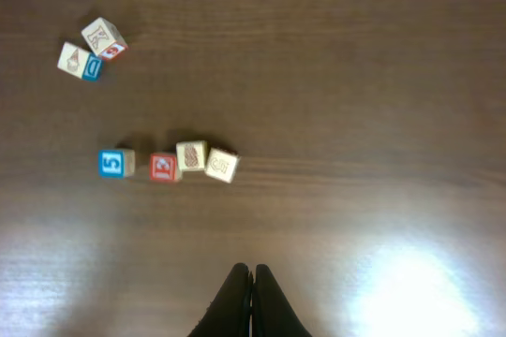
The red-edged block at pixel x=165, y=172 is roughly 3 centimeters across.
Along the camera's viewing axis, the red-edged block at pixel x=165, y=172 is 35 centimeters out.
